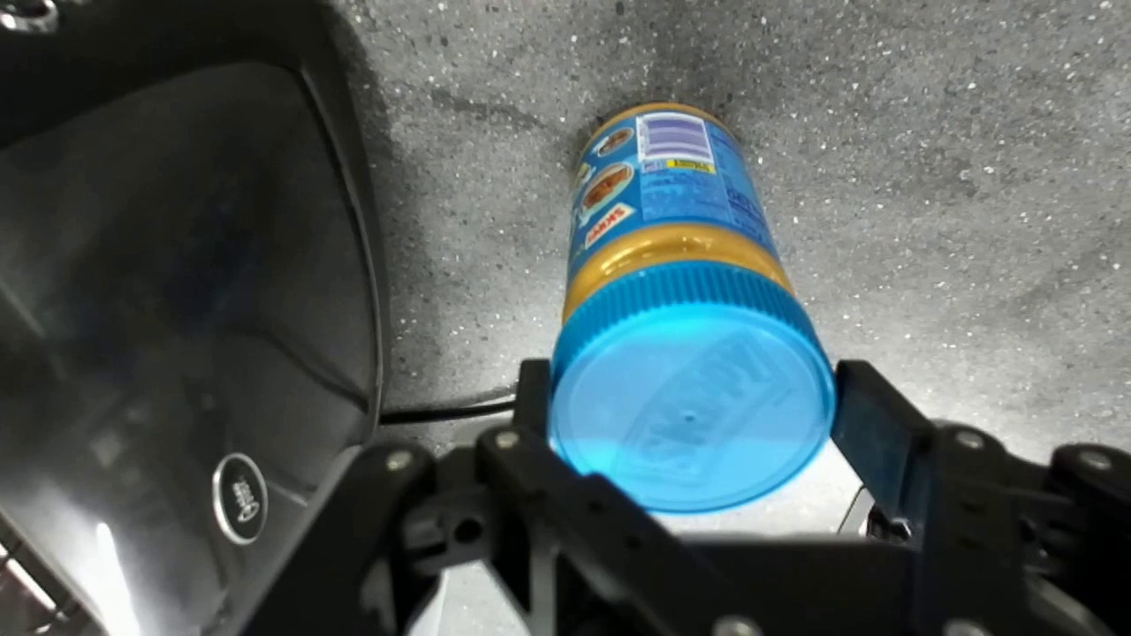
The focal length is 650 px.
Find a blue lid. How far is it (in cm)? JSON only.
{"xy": [694, 415], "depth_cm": 15.9}
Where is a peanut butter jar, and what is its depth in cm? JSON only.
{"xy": [679, 194], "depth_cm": 20.0}
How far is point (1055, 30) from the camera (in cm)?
24.3
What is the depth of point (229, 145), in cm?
19.0
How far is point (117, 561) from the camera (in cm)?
16.6
